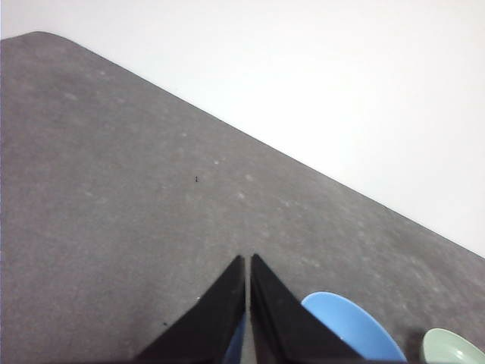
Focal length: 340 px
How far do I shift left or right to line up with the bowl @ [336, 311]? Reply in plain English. For the bowl @ [336, 311]: 9.1 cm to the right.
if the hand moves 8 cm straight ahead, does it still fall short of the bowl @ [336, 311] yep
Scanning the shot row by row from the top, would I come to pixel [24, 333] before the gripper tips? Nope.
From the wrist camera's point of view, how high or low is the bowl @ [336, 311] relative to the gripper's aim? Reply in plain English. Should be 18.3 cm down.
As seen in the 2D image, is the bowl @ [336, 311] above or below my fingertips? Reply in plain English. In the 2D image, the bowl @ [336, 311] is below the fingertips.
